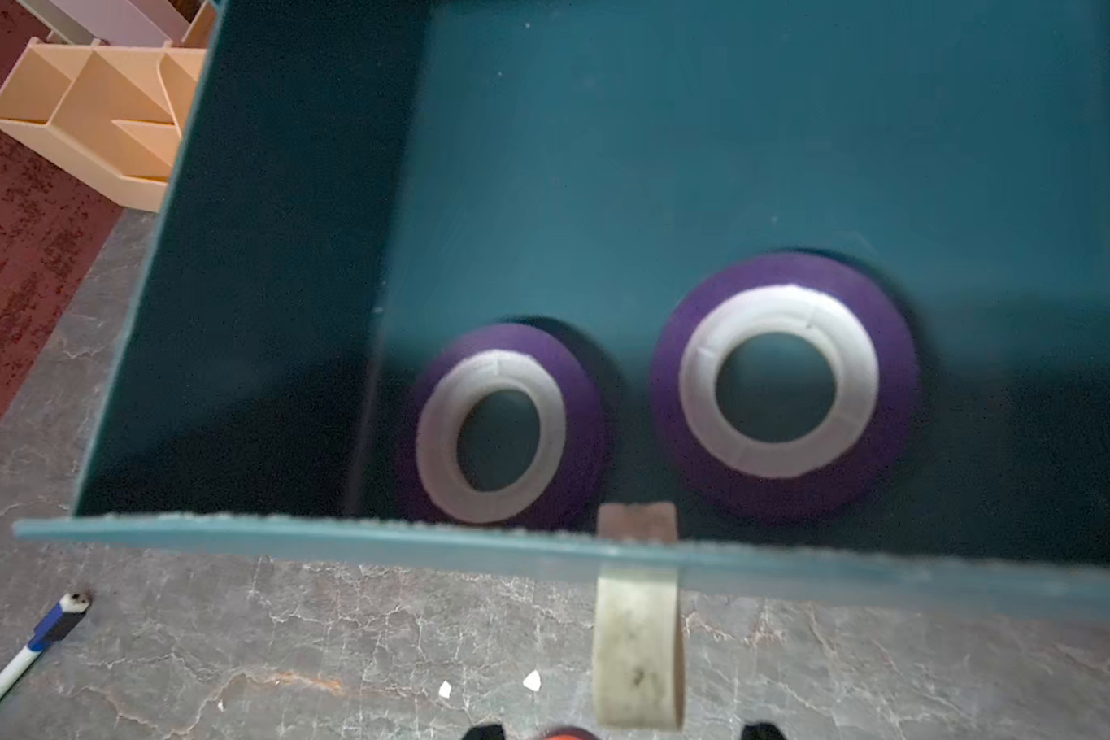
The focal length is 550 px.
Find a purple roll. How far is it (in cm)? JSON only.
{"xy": [804, 296], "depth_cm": 11.7}
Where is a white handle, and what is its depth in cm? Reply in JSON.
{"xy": [23, 658], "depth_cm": 35.3}
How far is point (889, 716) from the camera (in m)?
0.228
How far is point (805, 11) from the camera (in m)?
0.139
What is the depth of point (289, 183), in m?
0.126
